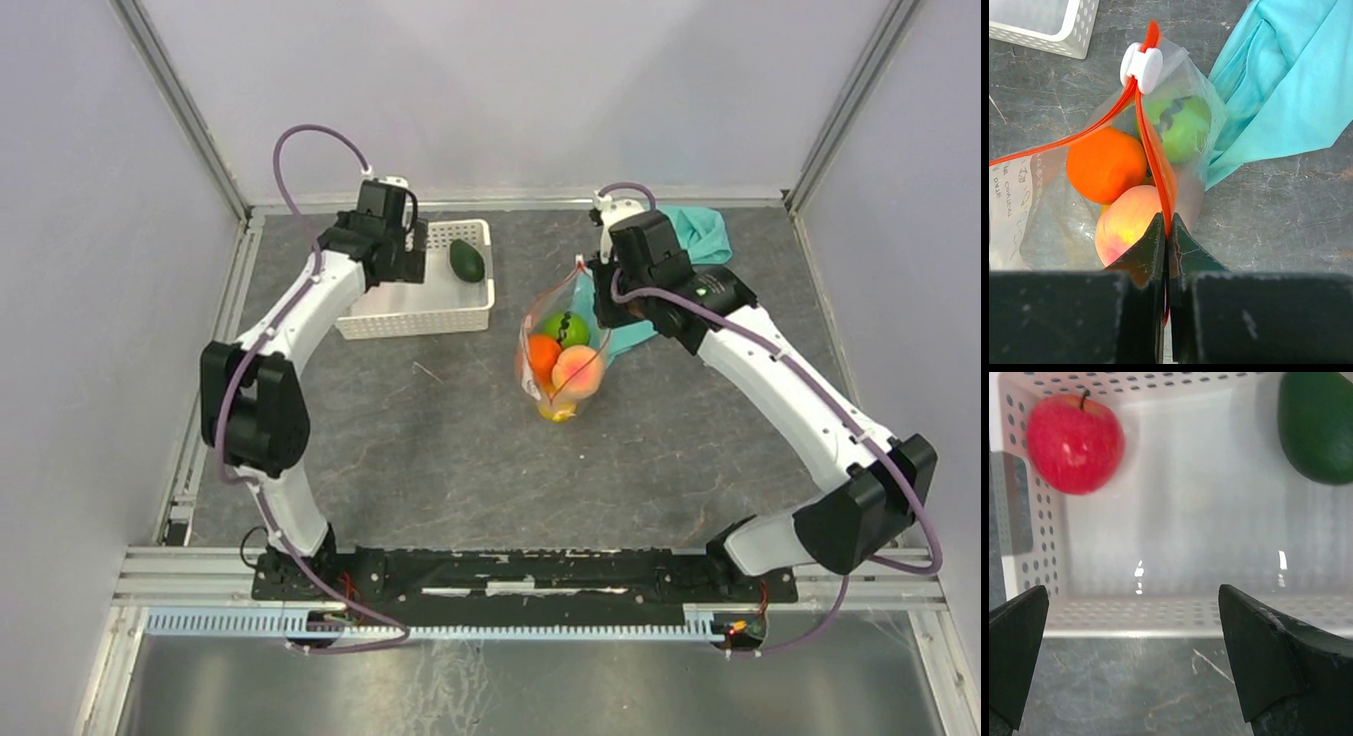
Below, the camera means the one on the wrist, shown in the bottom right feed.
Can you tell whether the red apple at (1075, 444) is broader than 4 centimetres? yep
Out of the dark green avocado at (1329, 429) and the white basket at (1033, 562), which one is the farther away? the white basket
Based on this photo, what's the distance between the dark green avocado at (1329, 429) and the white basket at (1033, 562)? approximately 24.7 centimetres
